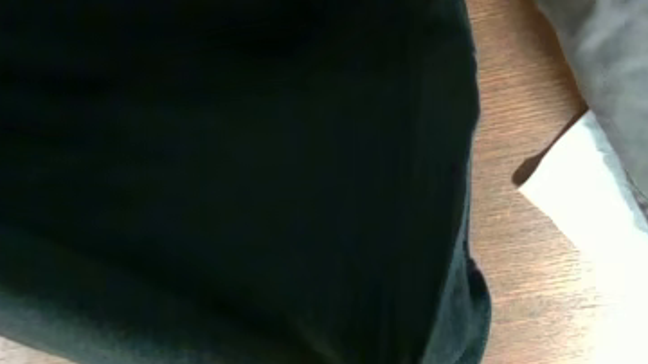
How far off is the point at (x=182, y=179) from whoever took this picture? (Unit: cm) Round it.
Roughly 27 centimetres.
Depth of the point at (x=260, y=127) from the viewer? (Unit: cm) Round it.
Approximately 26 centimetres.
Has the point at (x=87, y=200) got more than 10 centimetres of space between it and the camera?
Yep.
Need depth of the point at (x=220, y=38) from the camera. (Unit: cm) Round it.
27 centimetres from the camera.
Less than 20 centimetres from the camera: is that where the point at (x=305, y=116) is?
Nope.
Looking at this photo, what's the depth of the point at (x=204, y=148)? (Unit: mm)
Its depth is about 269 millimetres.
